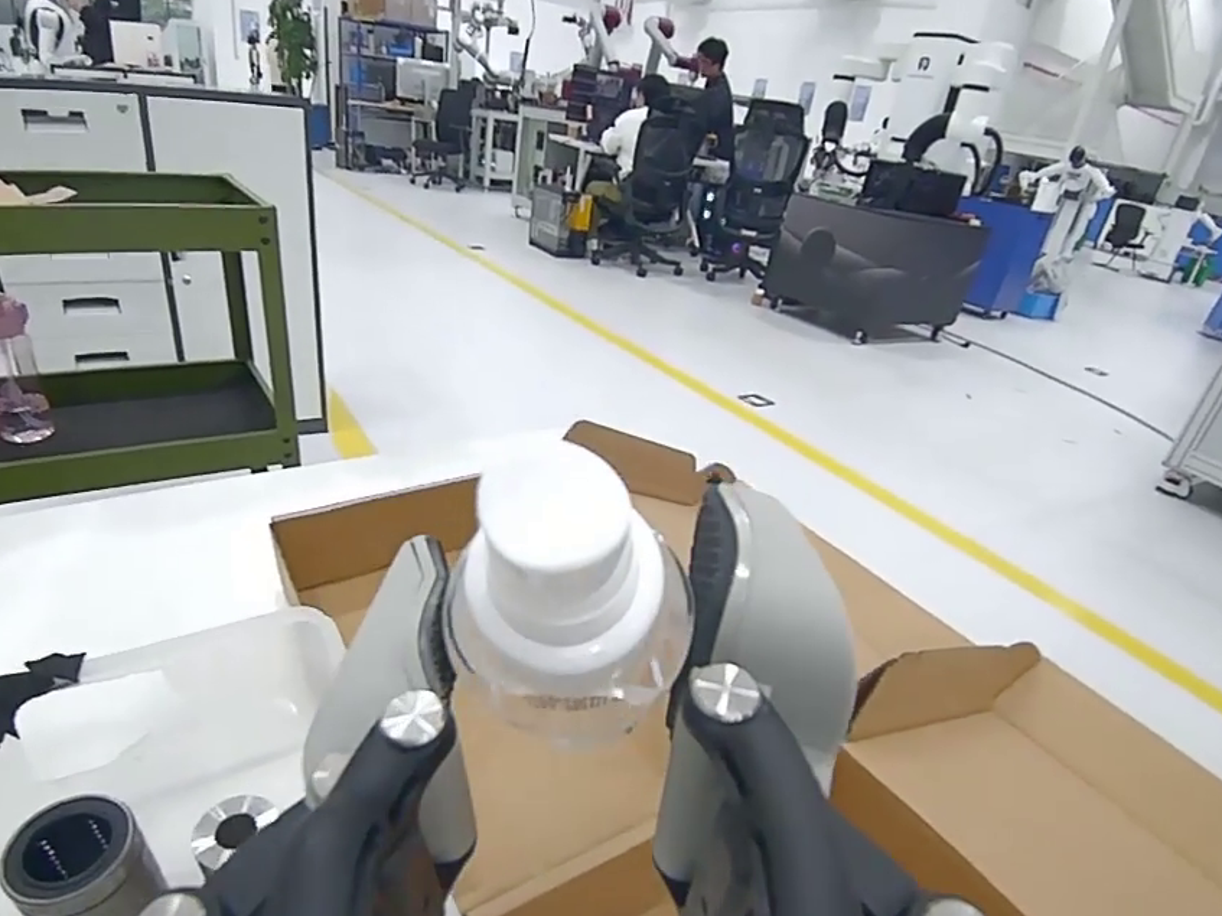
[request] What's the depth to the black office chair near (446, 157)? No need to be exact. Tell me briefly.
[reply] Approximately 592 centimetres.
